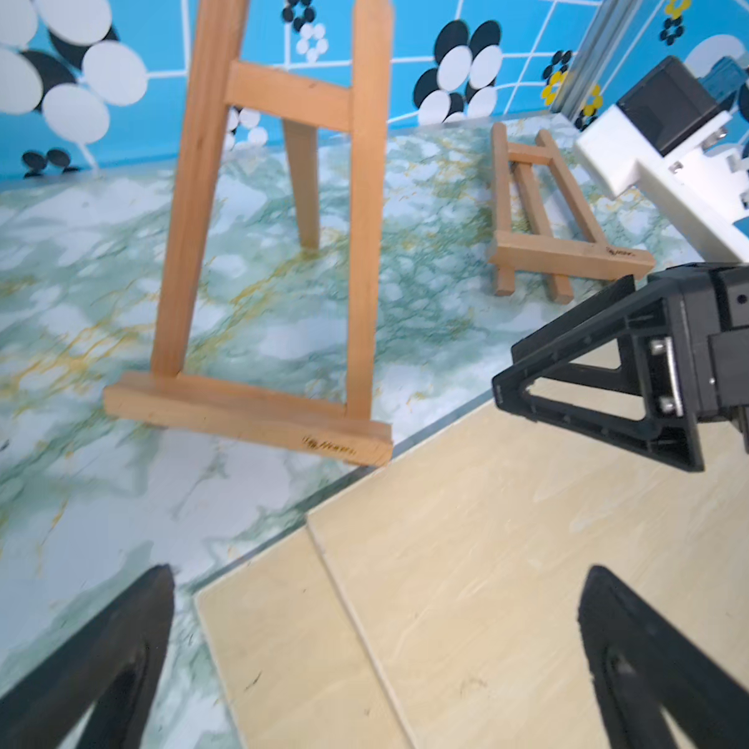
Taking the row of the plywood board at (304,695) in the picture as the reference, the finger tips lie above it.
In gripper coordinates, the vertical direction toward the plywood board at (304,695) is down.
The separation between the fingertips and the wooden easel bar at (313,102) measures 21.7 cm.
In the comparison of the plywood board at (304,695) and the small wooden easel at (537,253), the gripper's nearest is the plywood board.
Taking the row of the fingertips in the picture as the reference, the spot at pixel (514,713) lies below it.
